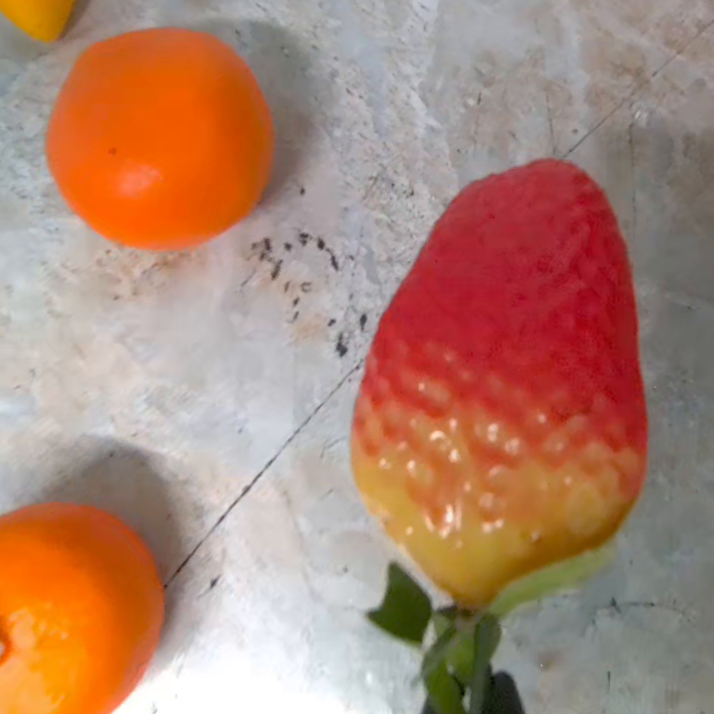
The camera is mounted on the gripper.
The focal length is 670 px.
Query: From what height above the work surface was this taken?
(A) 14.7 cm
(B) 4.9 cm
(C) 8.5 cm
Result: A
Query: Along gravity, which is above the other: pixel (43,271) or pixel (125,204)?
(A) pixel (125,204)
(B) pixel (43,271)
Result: A
